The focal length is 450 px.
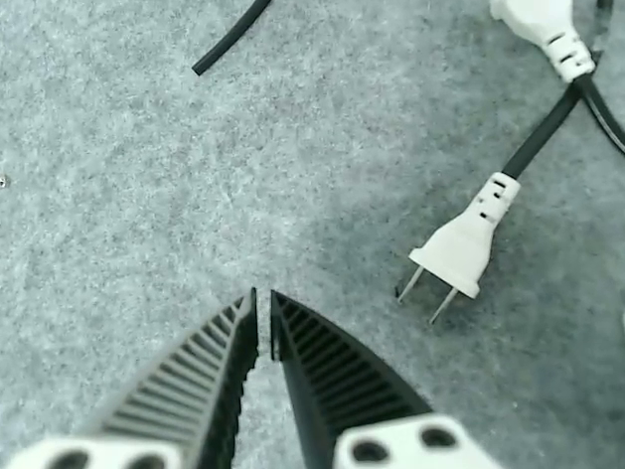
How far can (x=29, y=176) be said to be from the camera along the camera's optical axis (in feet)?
0.603

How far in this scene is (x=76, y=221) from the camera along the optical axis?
177mm

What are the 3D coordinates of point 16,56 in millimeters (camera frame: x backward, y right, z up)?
(-191, -127, 77)

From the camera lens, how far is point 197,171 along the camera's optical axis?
0.166m

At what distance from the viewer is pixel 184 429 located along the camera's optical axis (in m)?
0.076

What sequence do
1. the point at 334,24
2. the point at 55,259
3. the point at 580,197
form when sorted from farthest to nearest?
the point at 55,259, the point at 334,24, the point at 580,197

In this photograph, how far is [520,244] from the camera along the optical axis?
0.137 m

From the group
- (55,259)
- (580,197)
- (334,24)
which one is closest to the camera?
(580,197)

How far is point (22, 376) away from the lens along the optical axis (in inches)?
6.97

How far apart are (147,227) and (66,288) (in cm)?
4.2

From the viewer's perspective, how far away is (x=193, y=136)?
0.167 meters

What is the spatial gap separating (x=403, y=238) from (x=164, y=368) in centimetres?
8.5

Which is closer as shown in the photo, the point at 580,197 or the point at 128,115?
the point at 580,197

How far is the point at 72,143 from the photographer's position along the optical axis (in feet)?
0.591

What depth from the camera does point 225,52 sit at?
6.55 inches

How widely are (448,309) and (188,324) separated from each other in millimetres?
90

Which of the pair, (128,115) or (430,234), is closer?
(430,234)

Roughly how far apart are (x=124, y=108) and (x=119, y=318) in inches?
3.19

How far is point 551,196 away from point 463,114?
3.6 centimetres

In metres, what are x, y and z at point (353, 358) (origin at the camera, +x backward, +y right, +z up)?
(-0.094, 0.008, -0.026)

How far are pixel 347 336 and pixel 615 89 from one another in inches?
4.31

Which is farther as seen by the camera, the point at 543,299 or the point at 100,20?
the point at 100,20

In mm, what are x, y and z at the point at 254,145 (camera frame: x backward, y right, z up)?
(-161, -21, 32)
